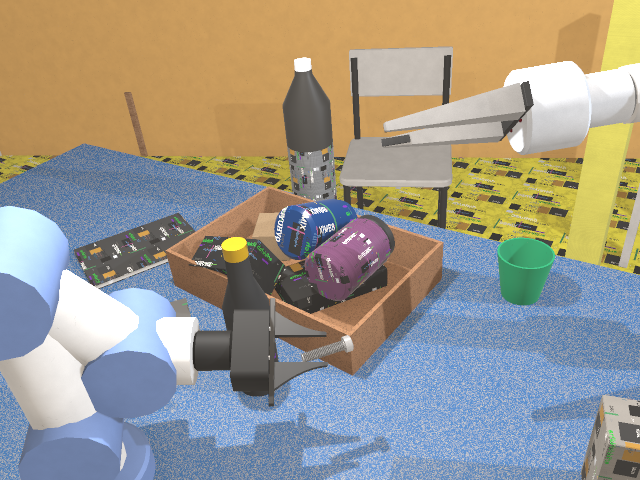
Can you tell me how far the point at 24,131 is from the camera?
3.79 meters

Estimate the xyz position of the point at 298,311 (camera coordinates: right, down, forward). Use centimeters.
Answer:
(-3.0, 10.1, 81.2)

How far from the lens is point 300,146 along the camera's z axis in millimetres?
1058

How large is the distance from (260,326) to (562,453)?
15.16 inches

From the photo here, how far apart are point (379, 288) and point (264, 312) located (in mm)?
343

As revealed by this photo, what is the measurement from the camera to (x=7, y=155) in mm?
3924

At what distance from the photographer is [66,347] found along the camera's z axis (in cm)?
55.5

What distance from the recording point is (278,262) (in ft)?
3.01

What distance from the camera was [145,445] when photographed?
690 millimetres

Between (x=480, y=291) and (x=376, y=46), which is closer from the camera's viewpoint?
(x=480, y=291)

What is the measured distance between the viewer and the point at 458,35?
118.05 inches

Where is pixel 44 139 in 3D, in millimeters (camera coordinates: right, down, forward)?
(-1817, -663, 3802)

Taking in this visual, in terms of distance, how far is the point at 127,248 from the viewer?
1105mm

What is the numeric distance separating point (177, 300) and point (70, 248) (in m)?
0.34

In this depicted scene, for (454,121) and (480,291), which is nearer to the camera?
(454,121)

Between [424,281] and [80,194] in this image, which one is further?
[80,194]

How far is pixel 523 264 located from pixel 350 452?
1.404ft

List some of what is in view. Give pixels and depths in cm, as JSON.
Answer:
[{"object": "jar", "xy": [310, 225], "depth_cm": 88.5}]
